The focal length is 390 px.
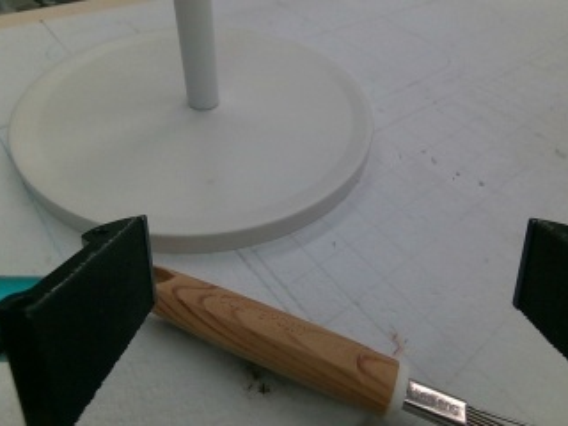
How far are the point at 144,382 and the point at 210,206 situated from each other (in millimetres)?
80

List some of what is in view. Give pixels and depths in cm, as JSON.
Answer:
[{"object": "whisk", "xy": [276, 341], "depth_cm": 13.5}]

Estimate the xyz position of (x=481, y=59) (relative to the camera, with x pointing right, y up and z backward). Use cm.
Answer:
(17.8, 13.8, -33.9)

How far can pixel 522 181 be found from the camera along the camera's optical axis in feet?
0.76

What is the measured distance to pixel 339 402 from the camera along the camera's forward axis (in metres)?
0.14

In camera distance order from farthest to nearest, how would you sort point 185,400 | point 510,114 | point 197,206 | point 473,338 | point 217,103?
point 510,114 → point 217,103 → point 197,206 → point 473,338 → point 185,400

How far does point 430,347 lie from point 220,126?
159mm

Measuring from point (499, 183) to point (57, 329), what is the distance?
0.783 ft

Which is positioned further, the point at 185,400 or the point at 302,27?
the point at 302,27

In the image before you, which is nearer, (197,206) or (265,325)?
(265,325)

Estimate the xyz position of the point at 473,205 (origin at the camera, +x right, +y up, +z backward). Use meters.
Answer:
(0.107, 0.005, -0.215)

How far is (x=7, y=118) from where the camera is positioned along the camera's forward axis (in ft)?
0.76

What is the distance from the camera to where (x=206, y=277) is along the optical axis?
17.1cm

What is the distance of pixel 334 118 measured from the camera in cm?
24.1

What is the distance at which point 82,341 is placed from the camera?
0.223ft

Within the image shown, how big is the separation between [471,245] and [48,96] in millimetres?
254

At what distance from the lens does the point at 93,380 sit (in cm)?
7.1

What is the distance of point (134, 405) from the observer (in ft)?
0.44
